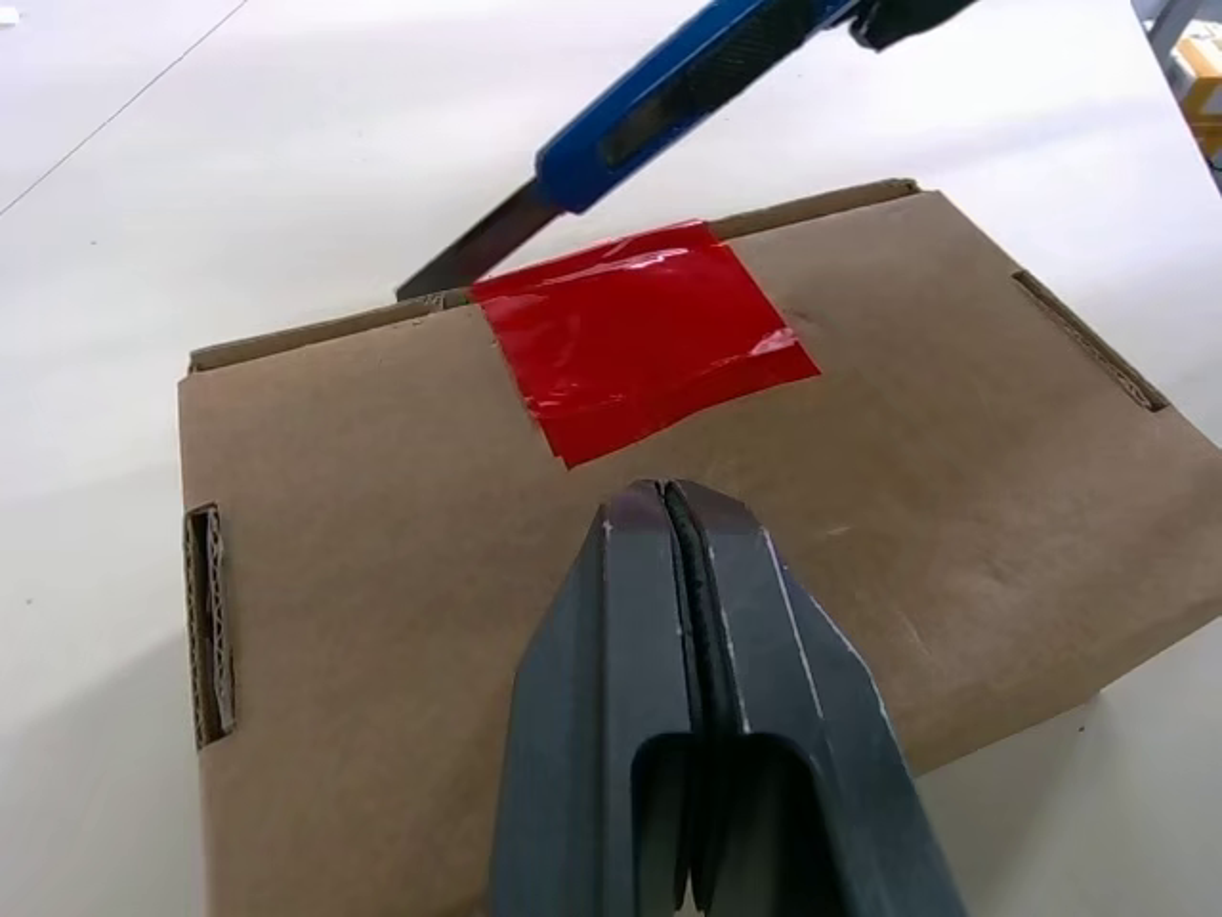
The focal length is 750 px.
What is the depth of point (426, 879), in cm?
8.1
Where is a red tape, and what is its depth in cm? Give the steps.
Position in the image: (625, 335)
Edge pixels: (516, 378), (757, 287)
Apparent size = √((757 − 516)² + (378 − 287)²) = 258 px
True size ≈ 4.5 cm
Depth = focal length × true size / apparent size = 750 × 4.5 / 258 = 13.1 cm
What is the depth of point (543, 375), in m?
0.123
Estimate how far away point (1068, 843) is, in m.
0.129
